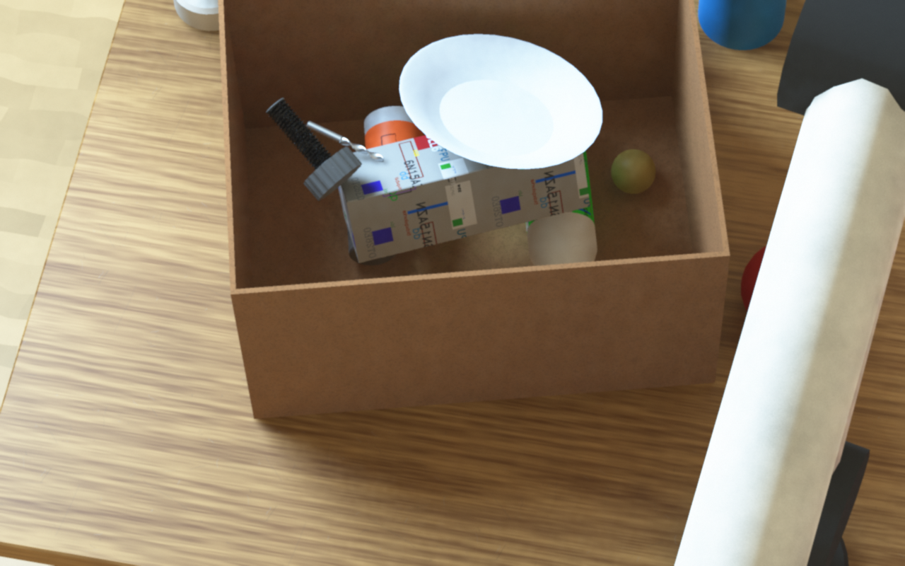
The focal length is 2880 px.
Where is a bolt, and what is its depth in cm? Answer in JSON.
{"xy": [322, 163], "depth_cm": 239.0}
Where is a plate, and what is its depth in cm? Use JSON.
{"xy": [500, 101], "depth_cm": 244.7}
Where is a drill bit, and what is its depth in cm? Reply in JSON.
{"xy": [343, 141], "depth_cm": 244.0}
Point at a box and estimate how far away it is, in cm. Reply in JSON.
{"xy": [447, 197], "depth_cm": 241.9}
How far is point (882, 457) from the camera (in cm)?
245.1
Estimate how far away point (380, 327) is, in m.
2.359
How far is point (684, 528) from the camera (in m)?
2.424
